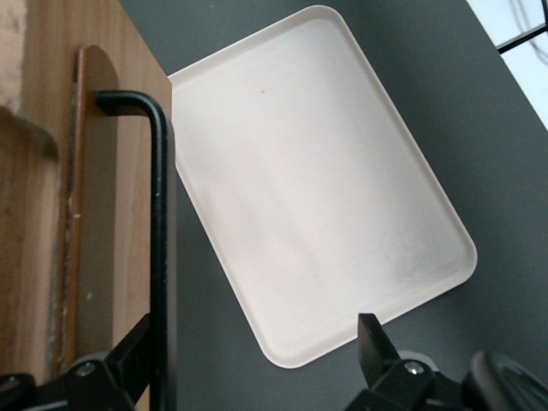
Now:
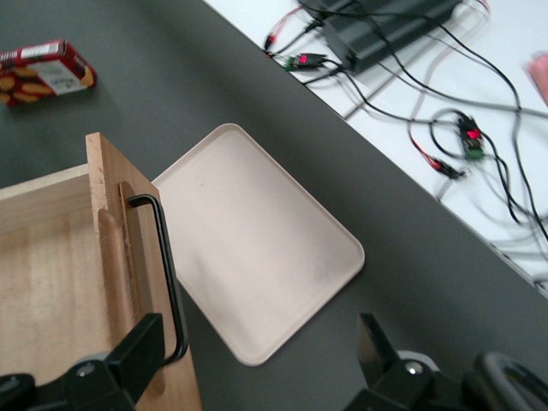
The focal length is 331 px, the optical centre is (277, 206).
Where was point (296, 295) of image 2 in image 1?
[362, 290]
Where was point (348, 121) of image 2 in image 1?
[504, 55]
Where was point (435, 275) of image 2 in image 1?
out of view
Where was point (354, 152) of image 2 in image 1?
[499, 108]
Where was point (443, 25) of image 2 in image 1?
out of view
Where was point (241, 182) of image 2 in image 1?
[323, 105]
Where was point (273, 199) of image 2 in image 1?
[364, 143]
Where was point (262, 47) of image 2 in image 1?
out of view
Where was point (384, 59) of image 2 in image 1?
out of view
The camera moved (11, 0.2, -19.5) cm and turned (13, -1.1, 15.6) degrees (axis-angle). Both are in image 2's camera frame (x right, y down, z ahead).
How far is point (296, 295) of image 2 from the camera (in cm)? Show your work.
In image 1: (362, 290)
Lens distortion: small
With the camera's turn undone = (362, 290) rotated by (-13, 1.1, -15.6) degrees = (408, 346)
Parallax in x = 408 - 296 = 112 px
Pixels from centre = 408 - 277 = 131 px
Depth = (focal length * move right - pixels from centre * move ahead) / parallax = (331 * 11 - 131 * (-19.5)) / 112 = (3641 - (-2554.5)) / 112 = 6195.5 / 112 = 55.3 cm
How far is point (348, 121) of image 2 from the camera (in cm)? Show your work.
In image 1: (504, 55)
Lens distortion: small
With the camera's turn undone = (504, 55) rotated by (-13, 1.1, -15.6) degrees = (457, 86)
Parallax in x = 457 - 348 = 109 px
Pixels from centre = 457 - 277 = 180 px
Depth = (focal length * move right - pixels from centre * move ahead) / parallax = (331 * 11 - 180 * (-19.5)) / 109 = (3641 - (-3510)) / 109 = 7151 / 109 = 65.6 cm
